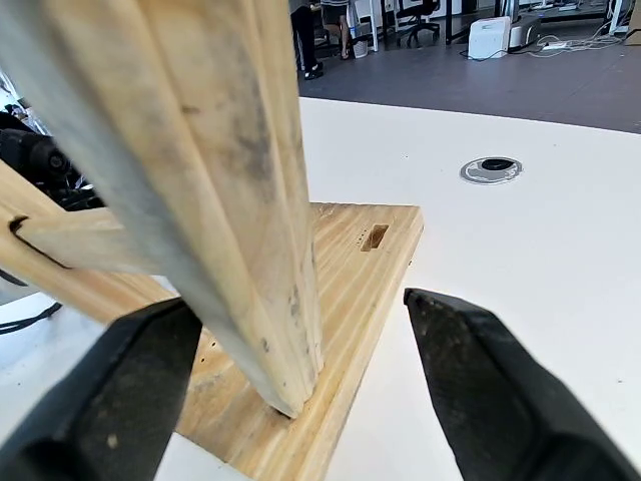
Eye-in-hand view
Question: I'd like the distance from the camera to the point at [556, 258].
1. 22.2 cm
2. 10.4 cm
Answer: 1

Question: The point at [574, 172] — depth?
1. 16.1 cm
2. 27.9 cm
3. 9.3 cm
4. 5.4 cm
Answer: 2

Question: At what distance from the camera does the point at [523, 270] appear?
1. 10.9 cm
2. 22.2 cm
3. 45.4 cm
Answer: 2

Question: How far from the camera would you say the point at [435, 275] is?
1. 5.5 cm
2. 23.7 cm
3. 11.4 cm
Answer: 2

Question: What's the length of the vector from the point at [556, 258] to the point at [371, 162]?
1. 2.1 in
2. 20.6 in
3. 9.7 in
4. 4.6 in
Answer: 3

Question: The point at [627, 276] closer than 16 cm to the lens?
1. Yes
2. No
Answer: 2

